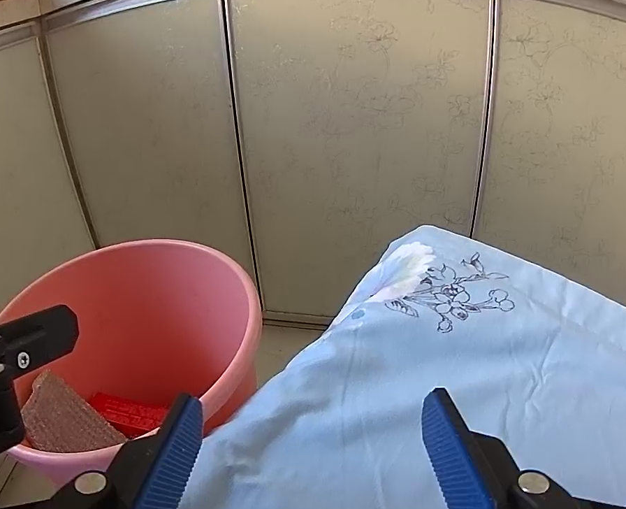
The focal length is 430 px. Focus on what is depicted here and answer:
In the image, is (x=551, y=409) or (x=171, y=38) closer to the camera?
(x=551, y=409)

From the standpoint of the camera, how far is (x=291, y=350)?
873mm

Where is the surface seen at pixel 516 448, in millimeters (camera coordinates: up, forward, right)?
(-100, 191, 108)

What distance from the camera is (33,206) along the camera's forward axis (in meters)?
0.682

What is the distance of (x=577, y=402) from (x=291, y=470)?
0.169 m

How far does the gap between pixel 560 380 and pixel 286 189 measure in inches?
22.61

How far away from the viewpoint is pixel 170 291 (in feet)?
1.207

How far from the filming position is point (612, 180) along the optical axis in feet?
1.925

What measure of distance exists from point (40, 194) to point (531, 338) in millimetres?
816

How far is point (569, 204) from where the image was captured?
63.2 cm

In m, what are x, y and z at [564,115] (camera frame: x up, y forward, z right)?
(0.220, 0.556, 0.383)

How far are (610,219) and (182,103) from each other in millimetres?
766

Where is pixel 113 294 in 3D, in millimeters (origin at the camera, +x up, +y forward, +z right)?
(-34, 363, -183)

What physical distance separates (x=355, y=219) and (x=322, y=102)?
211 mm

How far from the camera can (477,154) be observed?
0.627 meters

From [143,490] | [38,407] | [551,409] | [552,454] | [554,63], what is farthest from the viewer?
[554,63]

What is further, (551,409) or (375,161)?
(375,161)

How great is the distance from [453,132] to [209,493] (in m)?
0.594

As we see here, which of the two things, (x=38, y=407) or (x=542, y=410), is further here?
(x=38, y=407)

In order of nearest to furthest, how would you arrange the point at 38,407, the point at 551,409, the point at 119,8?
the point at 551,409
the point at 38,407
the point at 119,8

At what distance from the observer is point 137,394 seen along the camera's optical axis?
16.08 inches

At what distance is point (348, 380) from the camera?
0.766ft

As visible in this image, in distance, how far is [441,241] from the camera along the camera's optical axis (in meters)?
0.322
